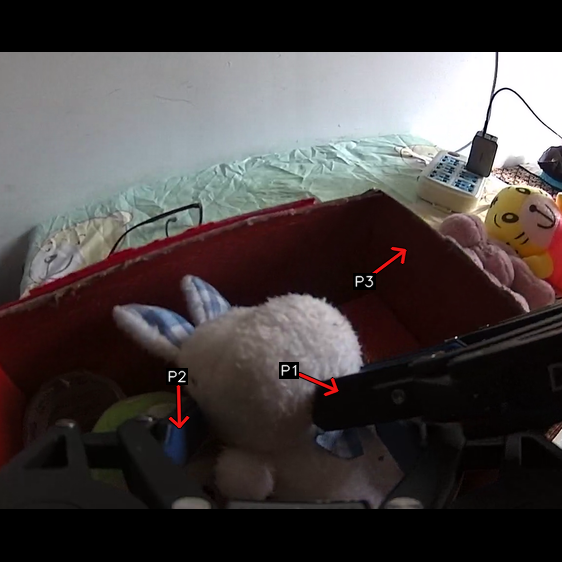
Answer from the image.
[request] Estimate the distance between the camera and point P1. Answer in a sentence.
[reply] Relative to the camera, point P1 sits at a depth of 4.4 inches.
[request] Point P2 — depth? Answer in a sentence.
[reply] The photo places point P2 at a depth of 4.1 inches.
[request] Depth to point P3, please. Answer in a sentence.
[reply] Along the camera's viewing axis, point P3 is 9.4 inches out.
